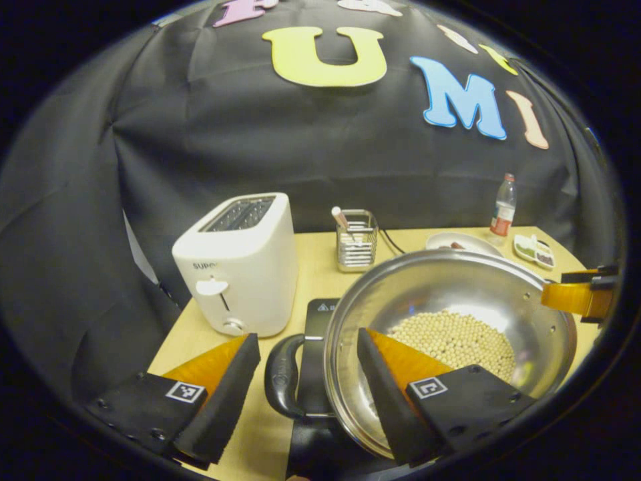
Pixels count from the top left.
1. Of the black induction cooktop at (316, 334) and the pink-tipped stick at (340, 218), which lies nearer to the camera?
the black induction cooktop
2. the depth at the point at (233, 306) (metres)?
0.254 metres
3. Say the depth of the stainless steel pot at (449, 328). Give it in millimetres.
226 millimetres
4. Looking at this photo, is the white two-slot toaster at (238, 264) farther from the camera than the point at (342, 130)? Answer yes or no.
no
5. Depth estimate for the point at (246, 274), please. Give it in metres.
0.230 metres
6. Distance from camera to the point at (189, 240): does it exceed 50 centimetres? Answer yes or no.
no
